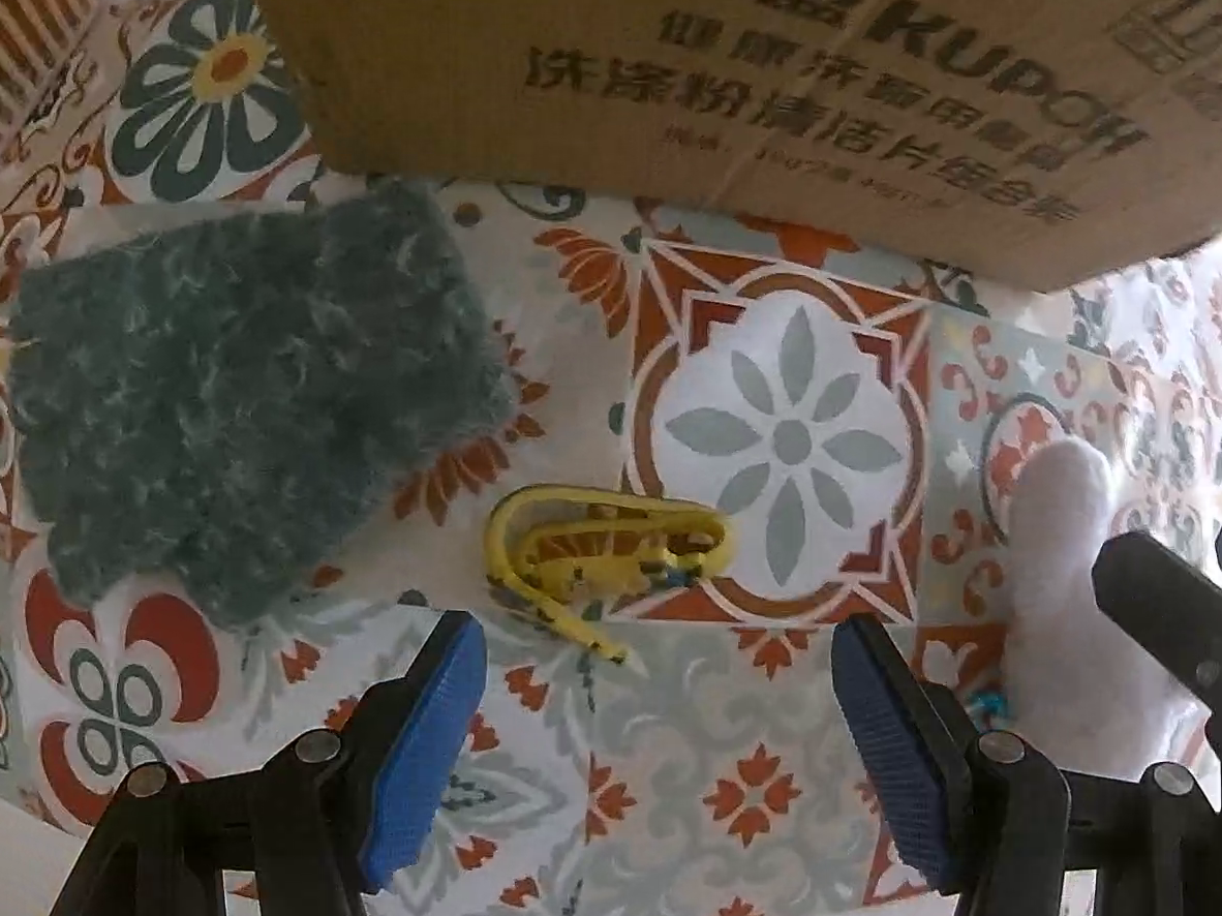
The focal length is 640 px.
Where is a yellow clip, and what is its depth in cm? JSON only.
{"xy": [622, 543], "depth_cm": 13.9}
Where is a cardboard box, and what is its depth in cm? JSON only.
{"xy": [984, 16], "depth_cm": 7.2}
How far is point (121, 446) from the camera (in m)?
0.101
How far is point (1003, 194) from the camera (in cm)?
12.8
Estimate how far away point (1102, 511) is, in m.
0.150
